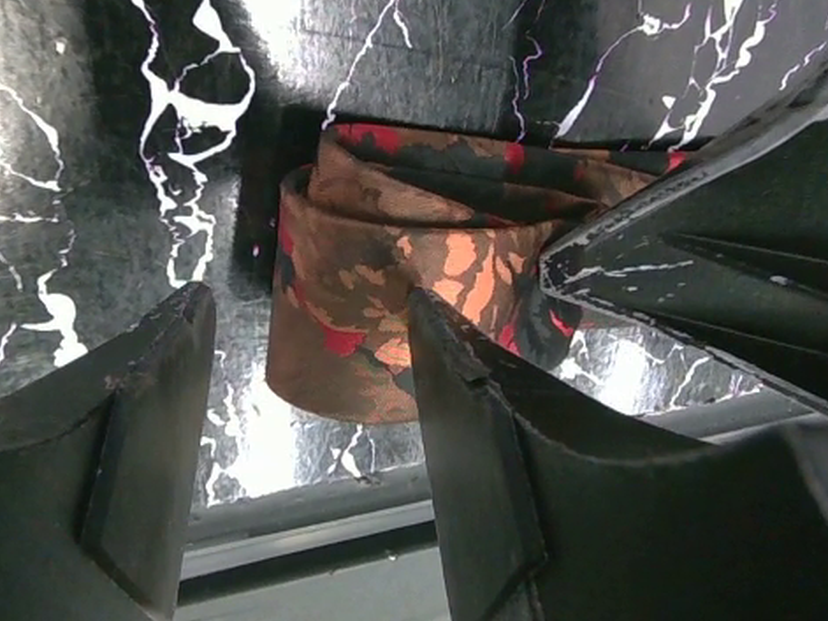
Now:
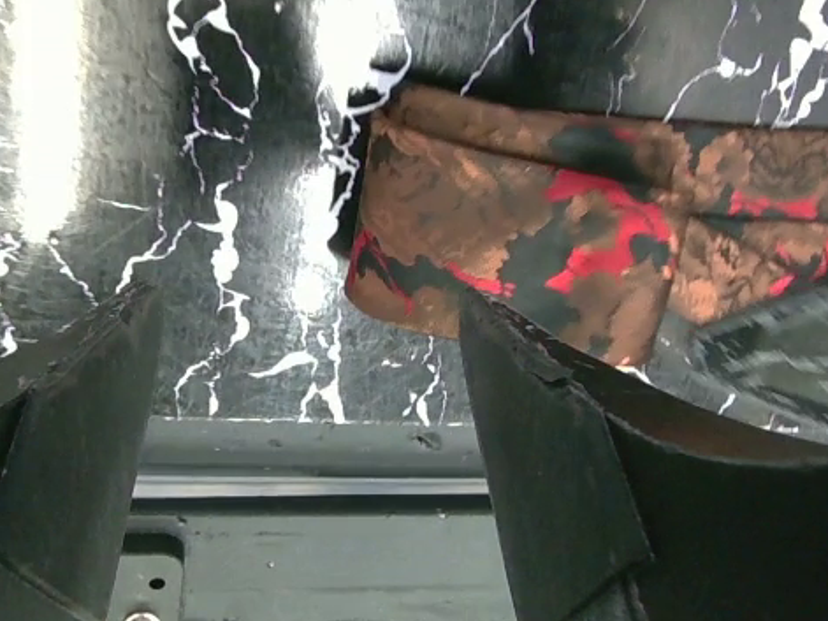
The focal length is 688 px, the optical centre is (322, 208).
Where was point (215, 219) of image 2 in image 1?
[46, 315]
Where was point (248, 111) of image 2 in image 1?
[55, 183]
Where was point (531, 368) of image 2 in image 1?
on the gripper
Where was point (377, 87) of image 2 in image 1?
[217, 124]
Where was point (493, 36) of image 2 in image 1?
[356, 34]
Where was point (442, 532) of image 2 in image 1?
[395, 572]
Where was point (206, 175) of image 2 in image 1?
[20, 267]
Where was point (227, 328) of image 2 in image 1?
hidden
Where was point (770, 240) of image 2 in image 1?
hidden
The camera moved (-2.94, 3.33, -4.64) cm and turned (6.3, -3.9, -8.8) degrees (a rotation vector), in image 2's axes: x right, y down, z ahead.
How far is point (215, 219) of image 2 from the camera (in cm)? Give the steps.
Same point in image 1: (46, 315)
Lens distortion: small
With the camera's turn undone = (46, 315) rotated by (-6.3, 3.9, 8.8) degrees = (75, 350)
Shift in x = 75 − 215 = -140 px
Pixels from centre = 75 − 322 = -247 px
Depth = (focal length × move right − pixels from centre × move ahead) / shift = (688 × (-2.94) − (-247) × (-4.64)) / (-140) = (-2022.72 − 1146.08) / (-140) = -3168.8 / (-140) = 22.6 cm
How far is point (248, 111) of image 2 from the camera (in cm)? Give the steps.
Same point in image 1: (55, 183)
Lens distortion: small
With the camera's turn undone = (55, 183) rotated by (-6.3, 3.9, 8.8) degrees = (109, 222)
Shift in x = 109 − 248 = -139 px
Pixels from centre = 109 − 322 = -213 px
Depth = (focal length × move right − pixels from centre × move ahead) / shift = (688 × (-2.94) − (-213) × (-4.64)) / (-139) = (-2022.72 − 988.32) / (-139) = -3011.04 / (-139) = 21.7 cm
